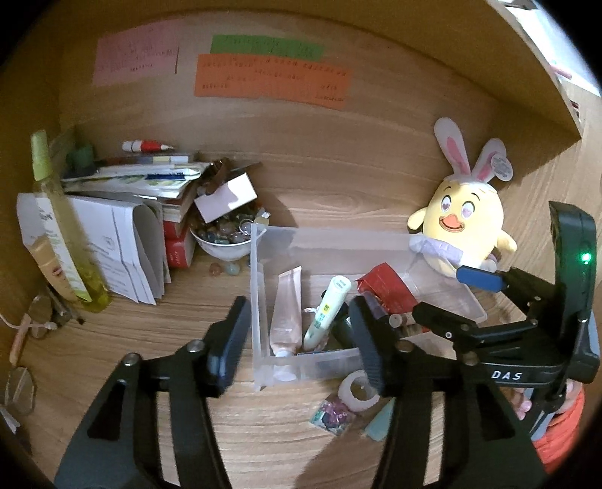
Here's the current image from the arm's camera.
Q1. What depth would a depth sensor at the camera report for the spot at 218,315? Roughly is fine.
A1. 244 mm.

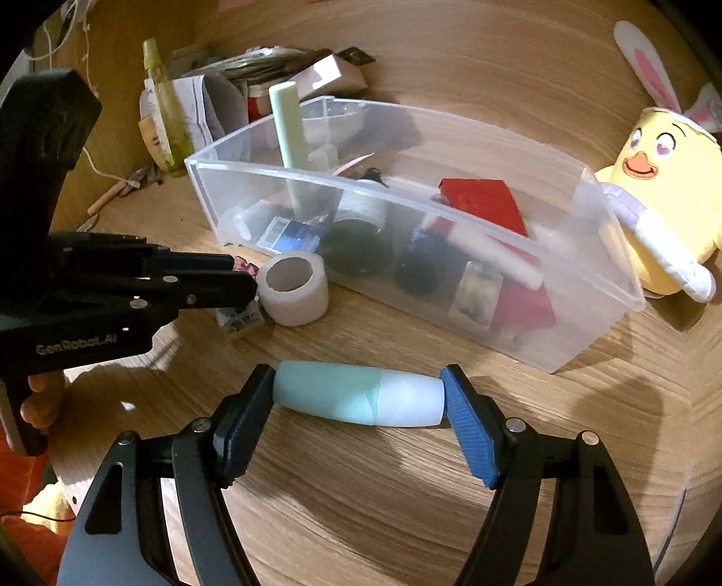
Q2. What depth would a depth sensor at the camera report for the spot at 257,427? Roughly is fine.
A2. 89 mm.

